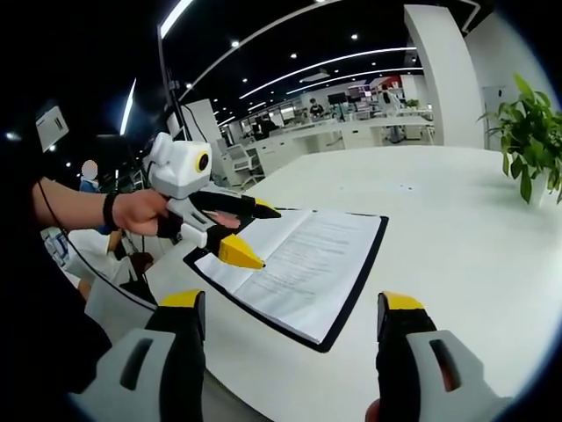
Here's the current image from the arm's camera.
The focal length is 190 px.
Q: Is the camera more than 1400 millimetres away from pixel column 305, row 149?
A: yep
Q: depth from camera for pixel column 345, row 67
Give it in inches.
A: 181.3
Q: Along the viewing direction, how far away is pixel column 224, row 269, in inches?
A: 15.4
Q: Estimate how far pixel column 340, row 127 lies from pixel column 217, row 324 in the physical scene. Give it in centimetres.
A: 266.1
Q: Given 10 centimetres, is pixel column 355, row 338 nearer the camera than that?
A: nope
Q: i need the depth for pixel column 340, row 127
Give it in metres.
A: 2.348
